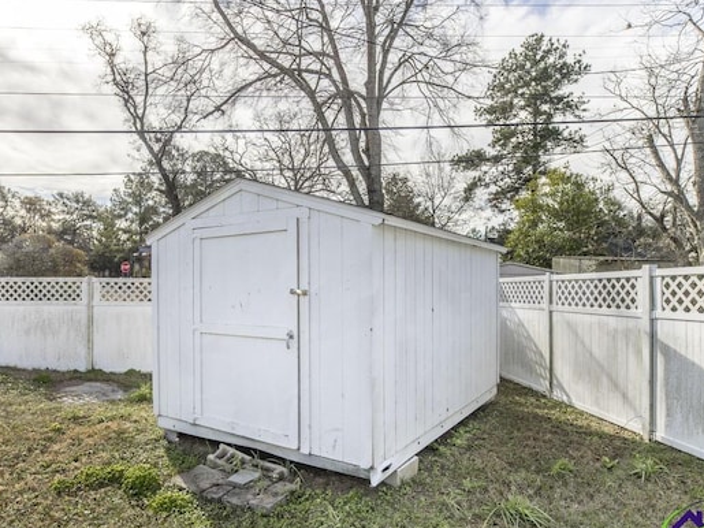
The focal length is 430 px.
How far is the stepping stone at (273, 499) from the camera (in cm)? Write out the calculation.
Opposite edges: (254, 511), (295, 482)
True size: about 33.9 cm
Size in the image = sqrt((295 - 254)^2 + (511 - 482)^2) = 50 px
Distance = focal length * true size / size in the image = 430 * 33.9 / 50 = 291.5 cm
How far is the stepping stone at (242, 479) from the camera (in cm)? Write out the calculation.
Opposite edges: (229, 483), (259, 471)
True size: about 24.0 cm
Size in the image = sqrt((259 - 229)^2 + (483 - 471)^2) = 32 px
Distance = focal length * true size / size in the image = 430 * 24.0 / 32 = 322.5 cm
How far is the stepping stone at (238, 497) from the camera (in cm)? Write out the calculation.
Opposite edges: (224, 495), (252, 499)
True size: about 19.1 cm
Size in the image = sqrt((252 - 224)^2 + (499 - 495)^2) = 28 px
Distance = focal length * true size / size in the image = 430 * 19.1 / 28 = 293.3 cm
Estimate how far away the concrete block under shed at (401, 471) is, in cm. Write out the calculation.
Opposite edges: (385, 484), (419, 458)
True size: about 30.6 cm
Size in the image = sqrt((419 - 385)^2 + (484 - 458)^2) = 43 px
Distance = focal length * true size / size in the image = 430 * 30.6 / 43 = 306.0 cm
